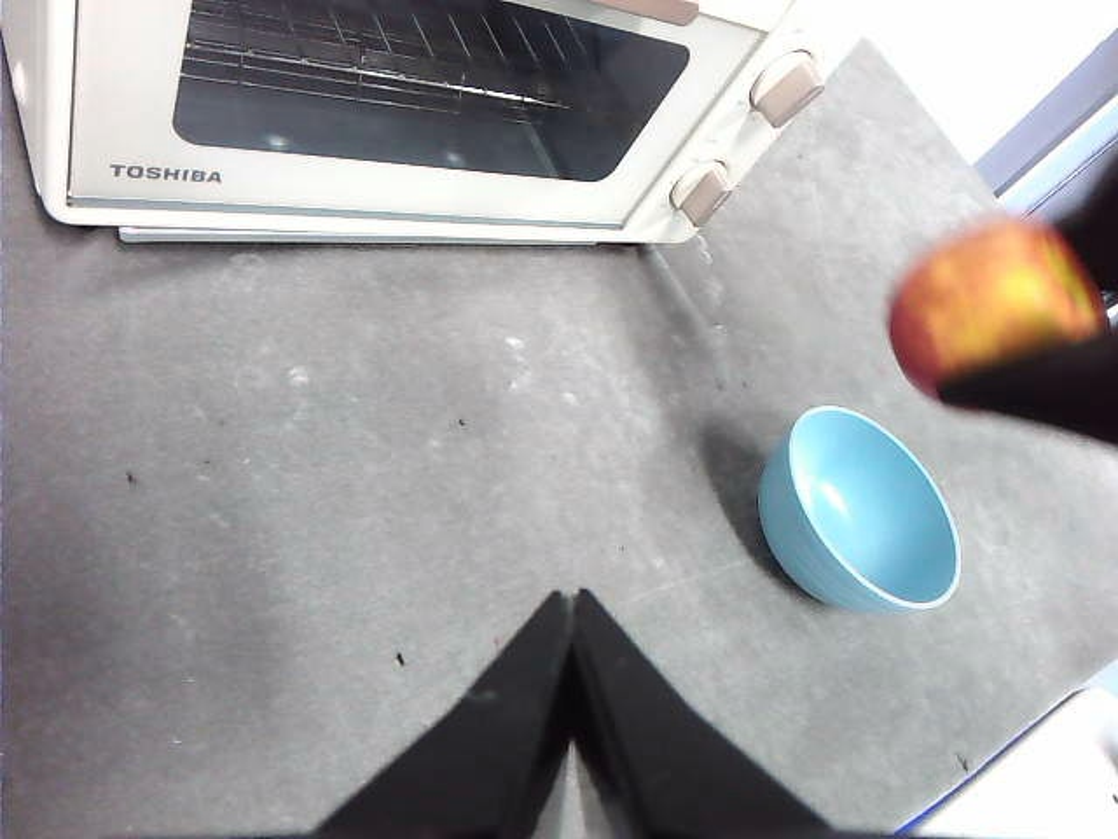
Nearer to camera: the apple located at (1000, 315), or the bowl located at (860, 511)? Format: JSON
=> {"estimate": "apple"}
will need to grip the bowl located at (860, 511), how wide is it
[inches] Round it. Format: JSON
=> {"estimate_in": 5}
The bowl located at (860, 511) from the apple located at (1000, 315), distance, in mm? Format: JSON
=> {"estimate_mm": 303}
